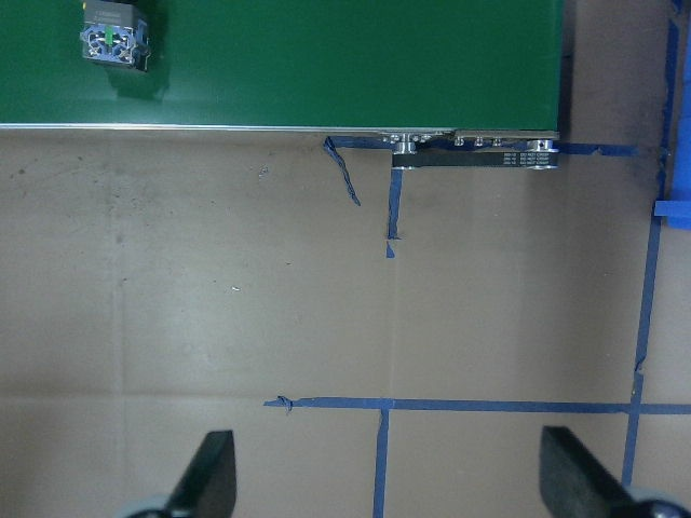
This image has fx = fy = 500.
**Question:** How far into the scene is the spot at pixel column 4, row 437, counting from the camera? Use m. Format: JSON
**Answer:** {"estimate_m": 0.473}

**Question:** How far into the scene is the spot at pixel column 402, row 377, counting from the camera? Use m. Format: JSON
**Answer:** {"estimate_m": 0.472}

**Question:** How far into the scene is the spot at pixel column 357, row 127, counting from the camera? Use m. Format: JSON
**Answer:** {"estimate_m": 0.373}

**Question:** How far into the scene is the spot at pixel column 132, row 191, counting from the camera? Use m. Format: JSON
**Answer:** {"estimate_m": 0.447}

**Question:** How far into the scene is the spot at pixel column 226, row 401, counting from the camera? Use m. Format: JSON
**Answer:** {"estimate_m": 0.473}

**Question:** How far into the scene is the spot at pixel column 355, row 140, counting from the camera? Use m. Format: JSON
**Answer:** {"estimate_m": 0.444}

